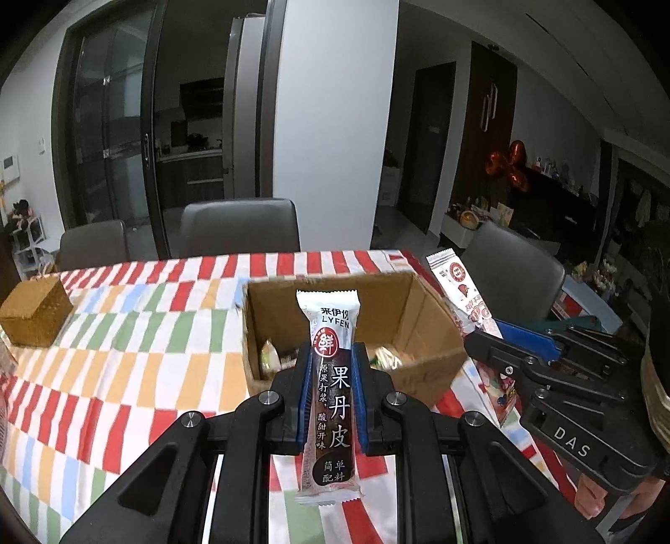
| camera-to-open brown cardboard box at (x=423, y=327) distance | 338 mm. |
| the dark-and-white upright fruit-leather snack stick at (x=333, y=377) camera range | 105 mm. |
| farther from camera (the colourful checked worktop at (x=138, y=356) vs the surface at (x=385, y=65)) | The surface at (x=385, y=65). |
| more distant: the surface at (x=434, y=189) or the surface at (x=278, y=427) | The surface at (x=434, y=189). |
